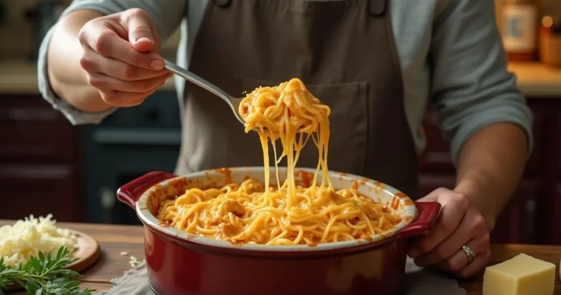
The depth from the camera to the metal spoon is 112.8 cm.
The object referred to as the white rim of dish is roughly 24.9 cm long.
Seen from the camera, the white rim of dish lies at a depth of 95.2 cm.
